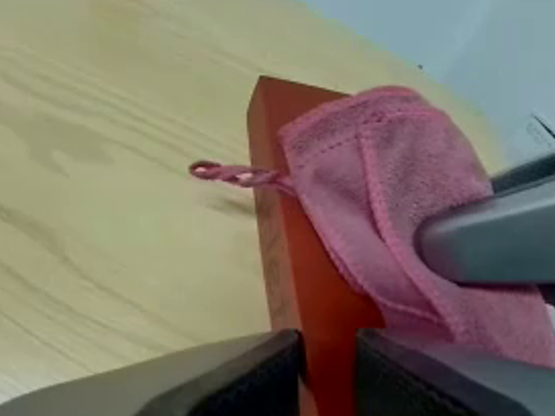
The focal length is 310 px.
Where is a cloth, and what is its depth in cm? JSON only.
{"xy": [378, 162], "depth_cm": 11.5}
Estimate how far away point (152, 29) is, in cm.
21.5
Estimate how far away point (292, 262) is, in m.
0.116
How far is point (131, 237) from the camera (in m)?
0.124
